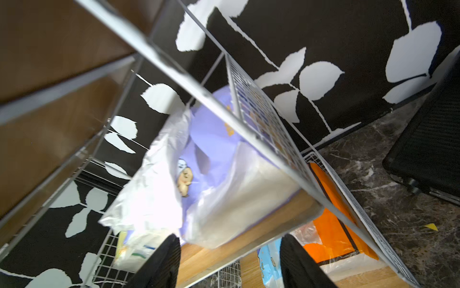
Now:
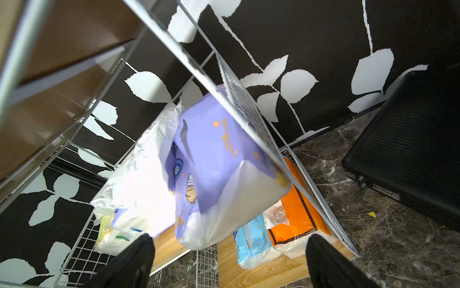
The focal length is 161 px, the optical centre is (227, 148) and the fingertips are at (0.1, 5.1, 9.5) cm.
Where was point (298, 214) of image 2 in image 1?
[332, 232]
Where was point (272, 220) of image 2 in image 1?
[300, 238]
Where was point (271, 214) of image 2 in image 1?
[299, 231]
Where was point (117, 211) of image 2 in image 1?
[127, 231]
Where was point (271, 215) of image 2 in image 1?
[298, 232]
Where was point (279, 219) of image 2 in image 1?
[309, 236]
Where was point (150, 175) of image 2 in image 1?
[161, 193]
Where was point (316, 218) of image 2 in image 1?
[357, 238]
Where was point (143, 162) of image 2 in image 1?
[152, 178]
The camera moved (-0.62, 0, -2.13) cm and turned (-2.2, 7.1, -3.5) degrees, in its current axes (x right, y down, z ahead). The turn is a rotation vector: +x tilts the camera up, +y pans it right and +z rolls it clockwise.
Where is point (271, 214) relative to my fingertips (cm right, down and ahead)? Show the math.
Match in image 1: (299, 231)
Lens distortion: small
With the camera's turn undone = (299, 231) rotated by (2.2, -7.1, 3.5) degrees = (271, 223)
Parallax in y = 223 − 214 = 9 px, too small to triangulate
Estimated depth ≈ 30.1 cm
Right of the camera ≈ 8.2 cm
Down from the camera ≈ 11.6 cm
From the fingertips = (right, down, depth) − fingertips = (8.2, 11.6, 30.1) − (0.1, 5.1, 9.5) = (8.1, 6.5, 20.6) cm
Would closing now pinch that exact spot? no
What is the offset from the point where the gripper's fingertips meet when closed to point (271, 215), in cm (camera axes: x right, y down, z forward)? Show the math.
Match in image 1: (298, 232)
Lens distortion: small
With the camera's turn undone = (298, 232) rotated by (2.2, -7.1, 3.5) degrees = (270, 224)
Parallax in y = 224 − 215 = 9 px, too small to triangulate
Estimated depth ≈ 30.0 cm
Right of the camera ≈ 8.1 cm
Down from the camera ≈ 11.7 cm
From the fingertips = (right, down, depth) − fingertips = (8.1, 11.7, 30.0) − (0.1, 5.1, 9.5) = (8.0, 6.6, 20.5) cm
Would closing now pinch that exact spot? no
